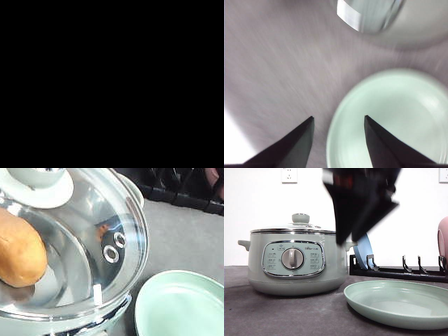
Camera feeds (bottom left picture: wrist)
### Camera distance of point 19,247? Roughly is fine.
35 centimeters

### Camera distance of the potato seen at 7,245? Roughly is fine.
35 centimeters

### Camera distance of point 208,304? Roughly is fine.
56 centimeters

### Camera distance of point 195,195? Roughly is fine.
70 centimeters

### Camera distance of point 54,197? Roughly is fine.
31 centimeters

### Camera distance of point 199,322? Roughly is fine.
53 centimeters

